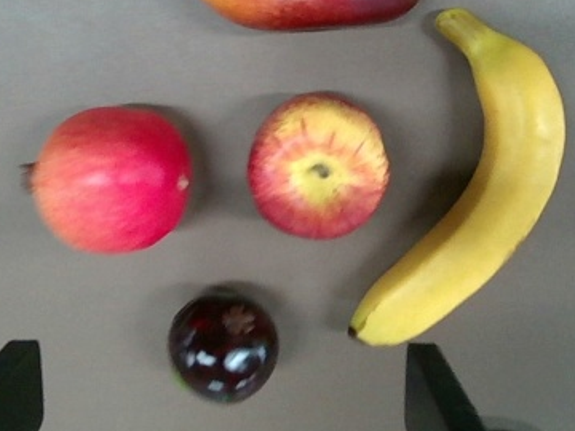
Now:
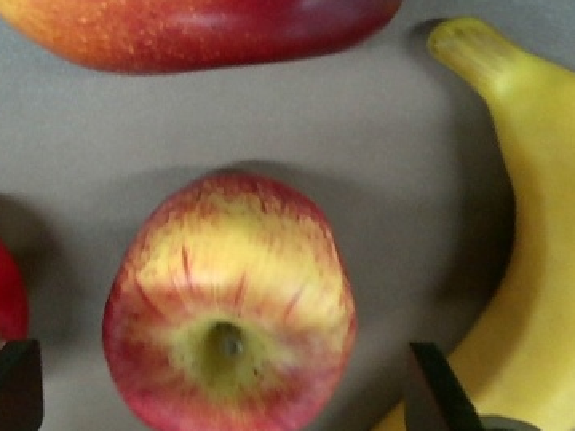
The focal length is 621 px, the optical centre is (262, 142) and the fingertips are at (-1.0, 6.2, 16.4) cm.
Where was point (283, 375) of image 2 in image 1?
[350, 192]
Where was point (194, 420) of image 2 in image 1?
[300, 215]
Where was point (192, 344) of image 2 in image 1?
[302, 172]
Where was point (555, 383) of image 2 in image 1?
[501, 219]
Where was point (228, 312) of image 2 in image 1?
[324, 152]
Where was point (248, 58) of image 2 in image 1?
[338, 21]
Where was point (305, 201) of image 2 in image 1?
[361, 109]
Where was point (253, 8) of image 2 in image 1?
out of view
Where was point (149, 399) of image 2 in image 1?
[276, 202]
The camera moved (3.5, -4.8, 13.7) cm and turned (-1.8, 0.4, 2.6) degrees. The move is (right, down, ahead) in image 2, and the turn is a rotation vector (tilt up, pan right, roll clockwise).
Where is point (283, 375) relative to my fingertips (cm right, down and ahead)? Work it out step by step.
Same point in image 1: (350, 192)
Lens distortion: small
Without the rotation = (350, 192) rotated by (1.8, -0.4, -2.6) degrees = (347, 168)
Parallax in y = 168 - 375 = -207 px
Pixels from centre = 168 - 142 = 26 px
Depth = (focal length × move down - pixels from centre × move ahead) / parallax = (621 × (-4.8) - 26 × 13.7) / (-207) = (-2980.8 - 356.2) / (-207) = -3337 / (-207) = 16.1 cm
Right of the camera = (x - centre x) × depth / focal length = (283 - 262) × 16.1 / 621 = 0.5 cm
Down from the camera = (y - centre y) × depth / focal length = (375 - 142) × 16.1 / 621 = 6.0 cm
Offset = (right, down, depth) - fingertips = (0.5, 6.0, 16.1) - (-1.0, 6.2, 16.4) = (1.5, -0.2, -0.3) cm
Between the fingers? yes
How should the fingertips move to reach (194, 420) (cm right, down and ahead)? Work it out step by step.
Same point in image 1: (300, 215)
Lens distortion: small
Without the rotation = (300, 215) rotated by (1.8, -0.4, -2.6) degrees = (298, 194)
Parallax in y = 194 - 420 = -226 px
Pixels from centre = 194 - 142 = 52 px
Depth = (focal length × move down - pixels from centre × move ahead) / parallax = (621 × (-4.8) - 52 × 13.7) / (-226) = (-2980.8 - 712.4) / (-226) = -3693.2 / (-226) = 16.3 cm
Right of the camera = (x - centre x) × depth / focal length = (194 - 262) × 16.3 / 621 = -1.8 cm
Down from the camera = (y - centre y) × depth / focal length = (420 - 142) × 16.3 / 621 = 7.3 cm
Offset = (right, down, depth) - fingertips = (-1.8, 7.3, 16.3) - (-1.0, 6.2, 16.4) = (-0.8, 1.1, -0.1) cm
Between the fingers? maybe
